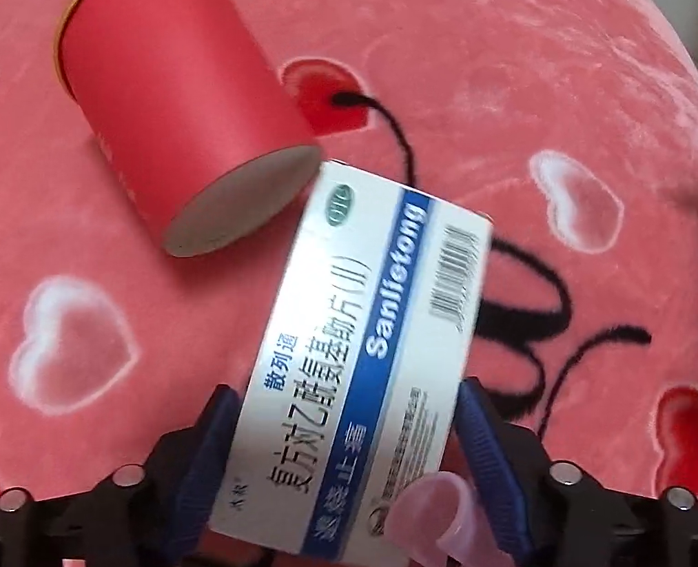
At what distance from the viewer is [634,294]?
150 mm

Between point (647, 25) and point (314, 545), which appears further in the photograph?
point (647, 25)

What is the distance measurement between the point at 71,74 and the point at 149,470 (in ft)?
0.373

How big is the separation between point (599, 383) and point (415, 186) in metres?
0.103

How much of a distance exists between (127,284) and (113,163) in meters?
0.043

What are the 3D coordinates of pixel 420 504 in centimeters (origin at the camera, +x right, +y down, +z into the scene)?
(1.9, 5.8, 10.0)

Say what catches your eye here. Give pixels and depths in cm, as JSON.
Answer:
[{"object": "small pink cup", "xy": [444, 520], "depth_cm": 9.7}, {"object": "red paper cup", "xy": [188, 108], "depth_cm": 9.1}]

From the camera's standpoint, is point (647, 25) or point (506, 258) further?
point (647, 25)

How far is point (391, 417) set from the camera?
0.109 meters

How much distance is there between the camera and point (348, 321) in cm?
11.4

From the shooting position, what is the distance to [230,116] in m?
0.093

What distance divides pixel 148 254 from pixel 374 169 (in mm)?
85

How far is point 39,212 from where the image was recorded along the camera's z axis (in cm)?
13.1

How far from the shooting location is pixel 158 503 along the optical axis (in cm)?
6.8

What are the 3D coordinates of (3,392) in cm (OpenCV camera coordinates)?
(-12.1, 3.8, 10.9)

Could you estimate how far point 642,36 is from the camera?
0.235 m

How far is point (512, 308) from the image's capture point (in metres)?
0.142

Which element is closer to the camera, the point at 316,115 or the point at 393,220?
the point at 393,220
